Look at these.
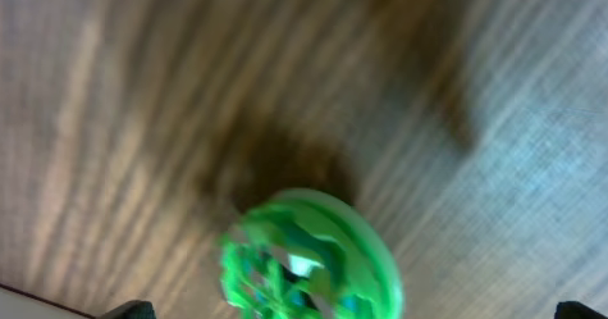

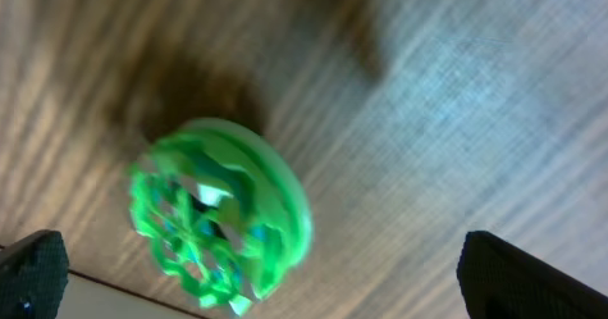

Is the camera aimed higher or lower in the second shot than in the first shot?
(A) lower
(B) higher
(A) lower
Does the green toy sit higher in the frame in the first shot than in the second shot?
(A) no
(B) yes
(A) no
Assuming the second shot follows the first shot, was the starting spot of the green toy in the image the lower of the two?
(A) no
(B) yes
(B) yes
